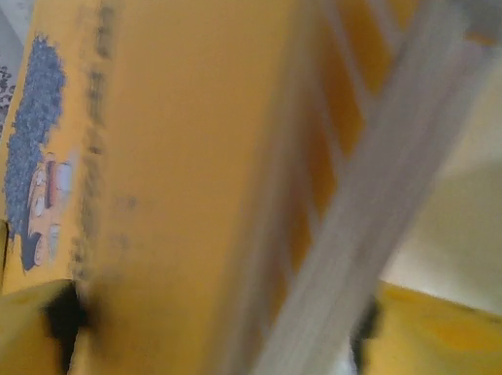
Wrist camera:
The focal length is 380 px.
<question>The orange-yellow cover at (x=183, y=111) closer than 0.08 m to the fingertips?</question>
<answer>yes</answer>
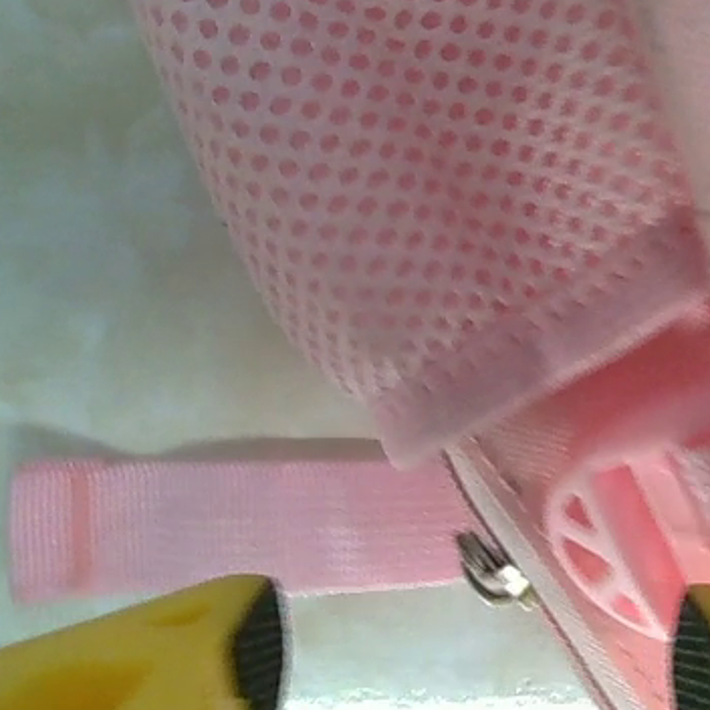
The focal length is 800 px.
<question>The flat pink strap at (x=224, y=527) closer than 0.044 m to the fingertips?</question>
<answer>no</answer>
